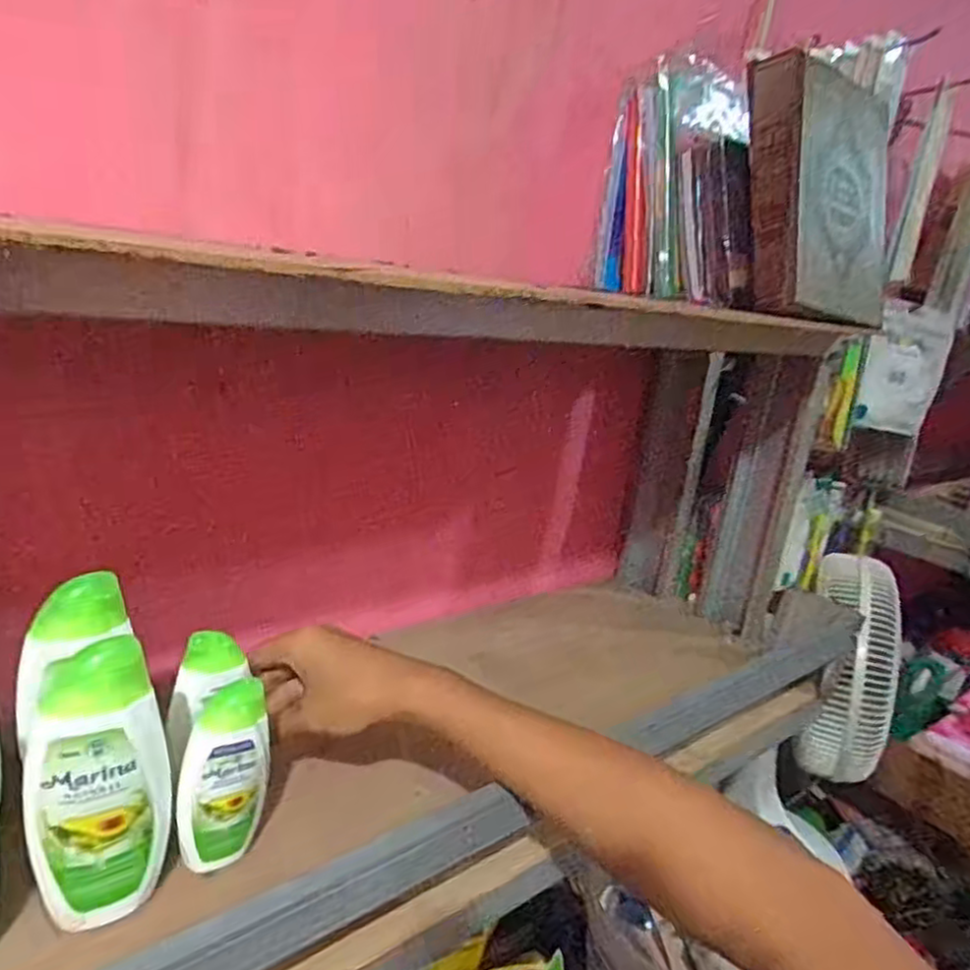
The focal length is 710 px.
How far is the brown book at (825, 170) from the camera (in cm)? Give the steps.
Endpoints: (816, 55), (816, 318)
True span: about 24.5 cm
Span in pixels = 318 - 55 = 263 px
Depth = focal length * true span / span in pixels = 710 * 24.5 / 263 = 66.1 cm
